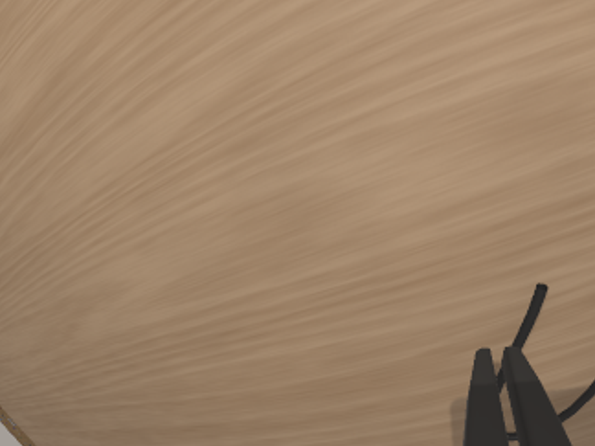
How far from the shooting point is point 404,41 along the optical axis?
0.114 metres

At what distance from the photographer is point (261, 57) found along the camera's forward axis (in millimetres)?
130

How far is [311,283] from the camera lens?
161 mm

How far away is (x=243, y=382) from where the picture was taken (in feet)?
0.658

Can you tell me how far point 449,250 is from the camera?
13.8 centimetres

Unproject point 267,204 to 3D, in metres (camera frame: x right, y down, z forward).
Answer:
(-0.011, -0.006, 0.152)

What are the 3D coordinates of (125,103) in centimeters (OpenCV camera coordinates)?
(-6.6, -4.3, 15.4)

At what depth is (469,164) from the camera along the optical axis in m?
0.124

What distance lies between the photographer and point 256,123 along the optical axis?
140 mm

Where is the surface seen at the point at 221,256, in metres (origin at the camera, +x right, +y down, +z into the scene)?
(-0.030, 0.013, 0.169)

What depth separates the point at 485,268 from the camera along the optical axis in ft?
0.449

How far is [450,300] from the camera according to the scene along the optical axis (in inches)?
5.76
